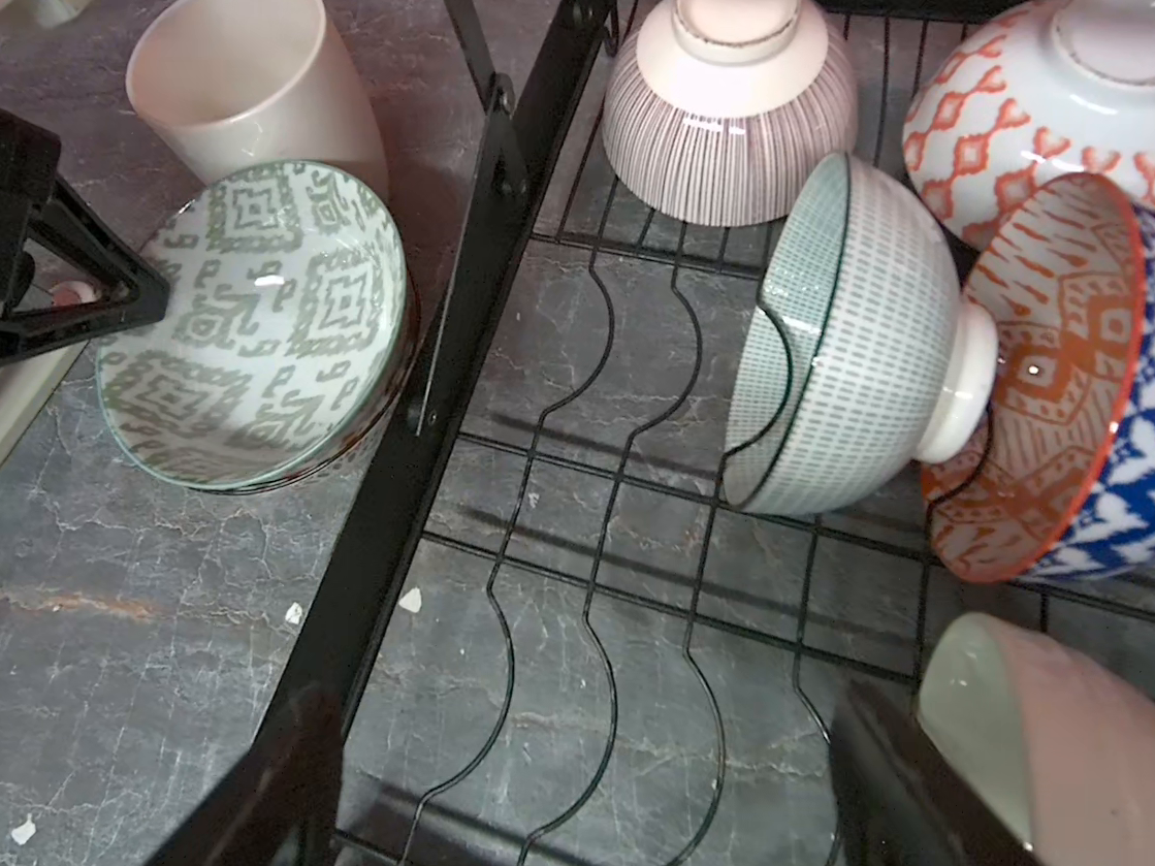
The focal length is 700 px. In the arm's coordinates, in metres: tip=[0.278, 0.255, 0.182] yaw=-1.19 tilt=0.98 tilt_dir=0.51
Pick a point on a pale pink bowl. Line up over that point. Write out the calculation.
Pale pink bowl: pixel (1100, 799)
Going straight down, the gripper lands at: (659, 734)
Error right in the picture: about 0.088 m
Error up in the picture: about -0.012 m
Picture right, in the arm's axes = (cos(yaw), sin(yaw)) = (cos(-1.19), sin(-1.19)) = (0.372, -0.928)
Picture up, in the arm's axes = (-sin(yaw), cos(yaw)) = (0.928, 0.372)
Move = error right * picture right + error up * picture up = 0.088 * (0.372, -0.928) + (-0.012) * (0.928, 0.372) = (0.022, -0.086) m
Goal = tip + move = (0.278, 0.255) + (0.022, -0.086) = (0.300, 0.169) m
Distance to move = sqrt(0.022^2 + (-0.086)^2) = 0.089 m
Already lined up (within 0.02 m)? 0.089 >= 0.02, so no
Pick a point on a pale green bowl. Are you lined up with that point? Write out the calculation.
Pale green bowl: pixel (842, 340)
Going straight down, the gripper lands at: (659, 734)
Error right in the picture: about 0.059 m
Error up in the picture: about 0.081 m
Picture right, in the arm's axes = (cos(yaw), sin(yaw)) = (cos(-1.19), sin(-1.19)) = (0.372, -0.928)
Picture up, in the arm's axes = (-sin(yaw), cos(yaw)) = (0.928, 0.372)
Move = error right * picture right + error up * picture up = 0.059 * (0.372, -0.928) + 0.081 * (0.928, 0.372) = (0.097, -0.025) m
Goal = tip + move = (0.278, 0.255) + (0.097, -0.025) = (0.375, 0.230) m
Distance to move = sqrt(0.097^2 + (-0.025)^2) = 0.100 m
Lined up (within 0.02 m)? 0.100 >= 0.02, so no
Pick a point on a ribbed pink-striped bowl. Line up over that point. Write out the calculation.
Ribbed pink-striped bowl: pixel (729, 123)
Going straight down, the gripper lands at: (659, 734)
Error right in the picture: about 0.044 m
Error up in the picture: about 0.193 m
Picture right, in the arm's axes = (cos(yaw), sin(yaw)) = (cos(-1.19), sin(-1.19)) = (0.372, -0.928)
Picture up, in the arm's axes = (-sin(yaw), cos(yaw)) = (0.928, 0.372)
Move = error right * picture right + error up * picture up = 0.044 * (0.372, -0.928) + 0.193 * (0.928, 0.372) = (0.195, 0.031) m
Goal = tip + move = (0.278, 0.255) + (0.195, 0.031) = (0.473, 0.286) m
Distance to move = sqrt(0.195^2 + 0.031^2) = 0.197 m
Already lined up (within 0.02 m)? 0.197 >= 0.02, so no
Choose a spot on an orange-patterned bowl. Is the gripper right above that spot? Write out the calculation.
Orange-patterned bowl: pixel (1077, 113)
Going straight down, the gripper lands at: (659, 734)
Error right in the picture: about 0.159 m
Error up in the picture: about 0.174 m
Picture right, in the arm's axes = (cos(yaw), sin(yaw)) = (cos(-1.19), sin(-1.19)) = (0.372, -0.928)
Picture up, in the arm's axes = (-sin(yaw), cos(yaw)) = (0.928, 0.372)
Move = error right * picture right + error up * picture up = 0.159 * (0.372, -0.928) + 0.174 * (0.928, 0.372) = (0.221, -0.083) m
Goal = tip + move = (0.278, 0.255) + (0.221, -0.083) = (0.499, 0.172) m
Distance to move = sqrt(0.221^2 + (-0.083)^2) = 0.236 m
Lined up (within 0.02 m)? 0.236 >= 0.02, so no
